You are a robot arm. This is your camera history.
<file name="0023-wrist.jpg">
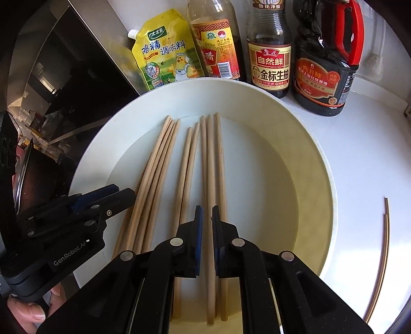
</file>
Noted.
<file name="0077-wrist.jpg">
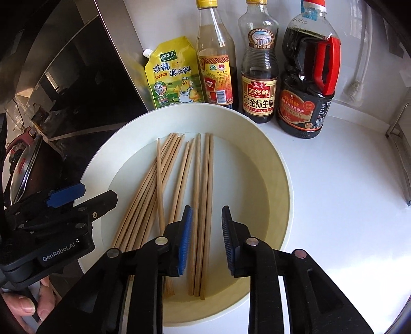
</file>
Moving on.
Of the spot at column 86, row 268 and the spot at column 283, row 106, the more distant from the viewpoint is the spot at column 283, row 106.
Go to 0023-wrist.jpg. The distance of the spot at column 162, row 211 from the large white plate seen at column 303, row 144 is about 15.6cm.
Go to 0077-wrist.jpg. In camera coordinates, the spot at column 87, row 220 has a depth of 8.7cm.
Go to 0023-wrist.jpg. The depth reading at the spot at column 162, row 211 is 17.0cm.
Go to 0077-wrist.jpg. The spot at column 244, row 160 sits 22.2cm from the camera.
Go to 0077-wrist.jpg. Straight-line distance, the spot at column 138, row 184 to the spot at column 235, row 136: 16.7cm.
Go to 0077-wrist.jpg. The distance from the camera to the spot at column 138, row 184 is 23.6cm.
